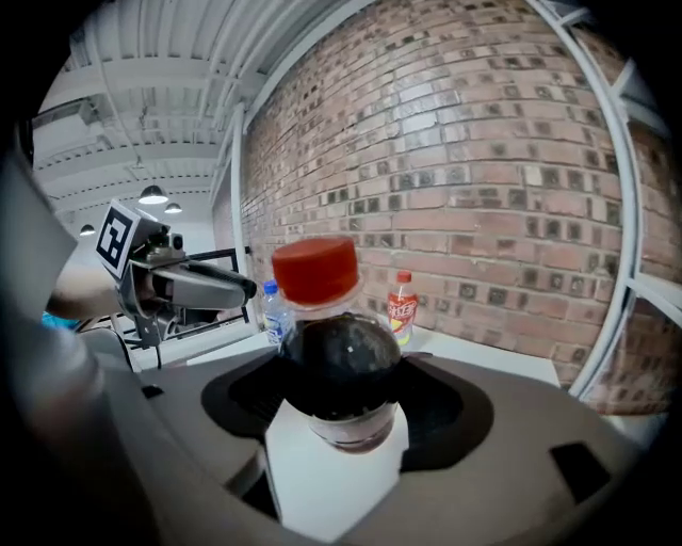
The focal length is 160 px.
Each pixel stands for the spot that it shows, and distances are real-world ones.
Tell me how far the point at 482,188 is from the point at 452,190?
7.8 centimetres

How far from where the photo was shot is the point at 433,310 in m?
0.45

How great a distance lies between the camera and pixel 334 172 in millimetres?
628

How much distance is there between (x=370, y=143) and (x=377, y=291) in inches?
21.41

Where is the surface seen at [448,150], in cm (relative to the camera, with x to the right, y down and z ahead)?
(29.3, -32.3, 32.9)

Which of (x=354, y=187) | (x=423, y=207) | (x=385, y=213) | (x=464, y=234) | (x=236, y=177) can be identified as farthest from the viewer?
(x=236, y=177)

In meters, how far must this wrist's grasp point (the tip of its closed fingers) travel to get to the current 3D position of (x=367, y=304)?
0.55

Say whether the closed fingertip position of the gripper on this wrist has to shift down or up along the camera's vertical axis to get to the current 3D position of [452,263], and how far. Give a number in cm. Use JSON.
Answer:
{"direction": "up", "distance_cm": 6.9}

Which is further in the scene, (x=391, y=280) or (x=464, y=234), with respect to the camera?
(x=391, y=280)

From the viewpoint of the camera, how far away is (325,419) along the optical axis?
7.6 cm

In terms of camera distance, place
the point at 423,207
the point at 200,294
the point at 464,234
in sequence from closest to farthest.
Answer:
1. the point at 200,294
2. the point at 464,234
3. the point at 423,207

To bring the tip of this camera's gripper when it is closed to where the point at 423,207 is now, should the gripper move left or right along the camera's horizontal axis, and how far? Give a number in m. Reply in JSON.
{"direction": "right", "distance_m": 0.247}

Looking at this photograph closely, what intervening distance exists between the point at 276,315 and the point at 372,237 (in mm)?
407

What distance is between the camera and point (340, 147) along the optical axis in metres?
0.57

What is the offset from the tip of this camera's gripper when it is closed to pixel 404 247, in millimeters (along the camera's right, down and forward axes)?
(209, -122, 380)

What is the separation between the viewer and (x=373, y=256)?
0.57m

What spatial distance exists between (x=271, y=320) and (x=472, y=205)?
557 millimetres

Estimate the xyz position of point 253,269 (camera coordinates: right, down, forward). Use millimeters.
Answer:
(-1007, -5, 1728)

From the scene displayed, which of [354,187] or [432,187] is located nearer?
[432,187]

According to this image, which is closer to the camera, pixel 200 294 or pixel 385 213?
pixel 200 294

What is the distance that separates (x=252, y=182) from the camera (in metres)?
1.37

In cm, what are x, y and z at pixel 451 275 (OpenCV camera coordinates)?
(31.1, 1.7, 39.9)

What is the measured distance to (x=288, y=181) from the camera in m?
0.89

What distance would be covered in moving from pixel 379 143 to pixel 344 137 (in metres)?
0.18

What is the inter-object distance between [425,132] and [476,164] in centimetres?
17.6

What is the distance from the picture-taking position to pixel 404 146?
0.41 metres

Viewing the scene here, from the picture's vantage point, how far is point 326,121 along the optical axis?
591mm
